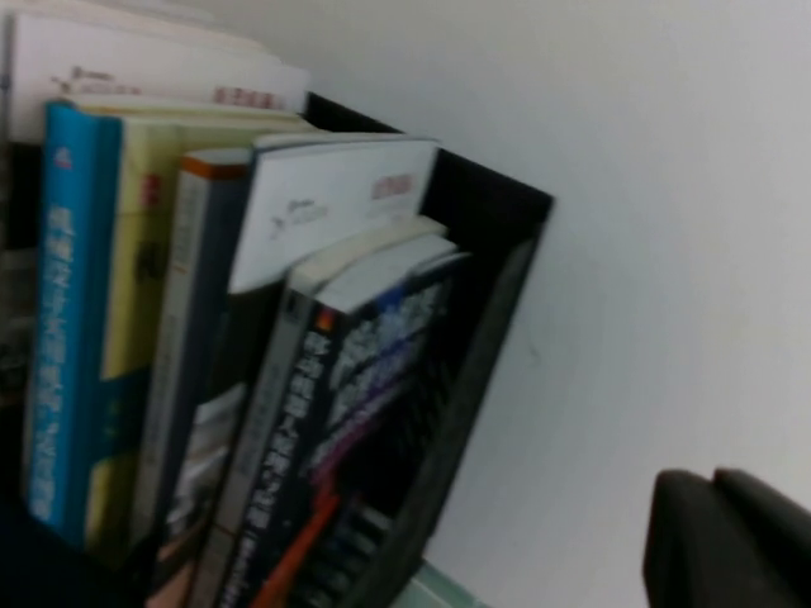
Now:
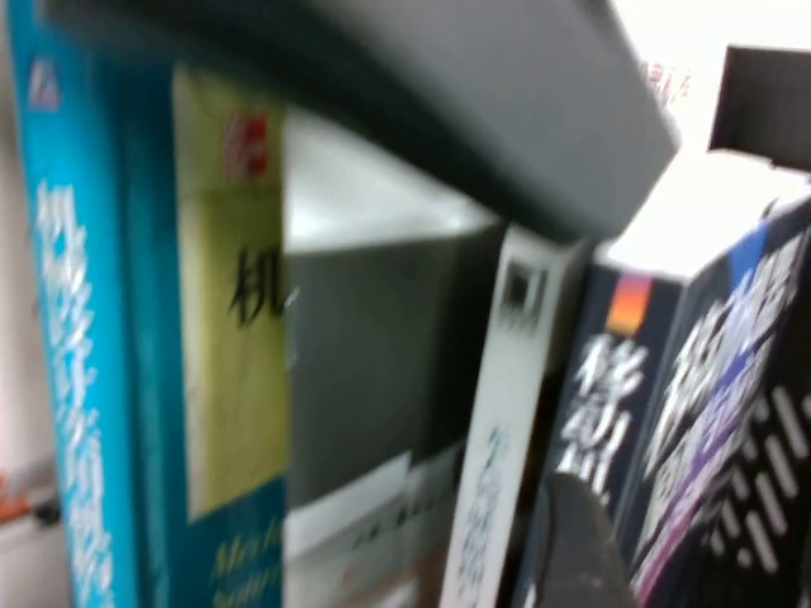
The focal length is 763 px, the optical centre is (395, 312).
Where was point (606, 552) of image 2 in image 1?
on the gripper
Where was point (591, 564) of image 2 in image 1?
on the gripper
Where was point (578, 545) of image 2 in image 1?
on the gripper
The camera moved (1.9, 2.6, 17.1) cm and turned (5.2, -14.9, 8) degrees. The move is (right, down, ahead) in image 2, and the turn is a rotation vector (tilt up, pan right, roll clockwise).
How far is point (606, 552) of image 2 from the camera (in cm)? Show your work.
Match in image 1: it moves with the camera, so can't triangulate
Estimated depth ~ 8.8 cm
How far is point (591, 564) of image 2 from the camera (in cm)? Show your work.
Match in image 1: it moves with the camera, so can't triangulate
Estimated depth ~ 8.5 cm
